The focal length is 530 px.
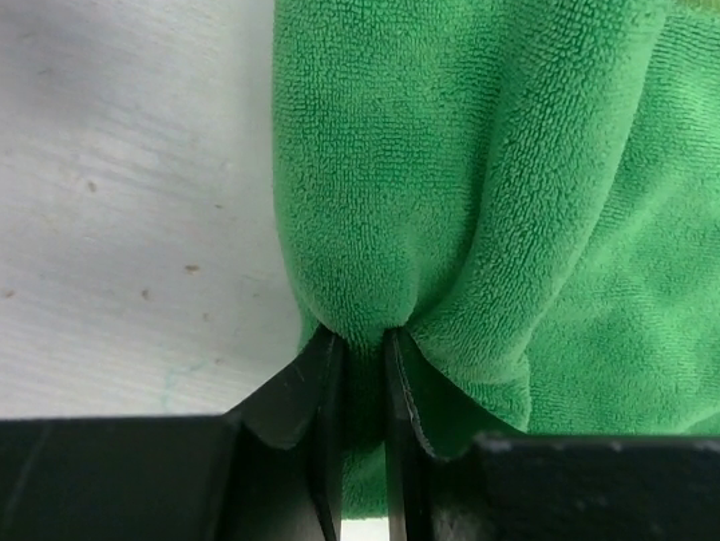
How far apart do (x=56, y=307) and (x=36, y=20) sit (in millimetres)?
75

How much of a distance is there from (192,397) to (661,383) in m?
0.154

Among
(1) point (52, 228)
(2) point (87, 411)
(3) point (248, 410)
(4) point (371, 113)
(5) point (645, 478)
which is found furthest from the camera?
(2) point (87, 411)

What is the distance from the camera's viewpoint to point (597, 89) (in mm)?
109

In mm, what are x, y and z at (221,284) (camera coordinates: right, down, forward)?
(-40, 4, 154)

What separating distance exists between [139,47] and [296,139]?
47 mm

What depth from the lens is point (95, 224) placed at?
0.464 feet

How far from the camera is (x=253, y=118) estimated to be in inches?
5.32

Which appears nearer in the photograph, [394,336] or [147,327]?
[394,336]

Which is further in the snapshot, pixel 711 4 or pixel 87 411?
pixel 87 411

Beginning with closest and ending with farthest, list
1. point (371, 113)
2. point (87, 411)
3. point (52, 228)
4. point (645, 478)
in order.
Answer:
point (645, 478), point (371, 113), point (52, 228), point (87, 411)

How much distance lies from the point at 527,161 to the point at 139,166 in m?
0.097

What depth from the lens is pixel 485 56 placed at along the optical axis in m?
0.115

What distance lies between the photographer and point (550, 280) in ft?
0.402

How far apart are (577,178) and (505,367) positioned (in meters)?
0.051

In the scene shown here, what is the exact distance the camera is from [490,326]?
0.127 meters

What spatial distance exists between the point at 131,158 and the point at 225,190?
0.081 ft

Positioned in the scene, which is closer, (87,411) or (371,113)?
(371,113)

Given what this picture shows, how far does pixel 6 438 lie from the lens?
1.34 inches

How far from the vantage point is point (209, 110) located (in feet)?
0.436

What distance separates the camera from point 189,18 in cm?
12.4

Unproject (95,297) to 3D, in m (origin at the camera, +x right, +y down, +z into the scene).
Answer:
(-0.075, 0.008, 0.150)

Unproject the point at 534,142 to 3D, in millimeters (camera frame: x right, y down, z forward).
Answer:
(38, -28, 114)
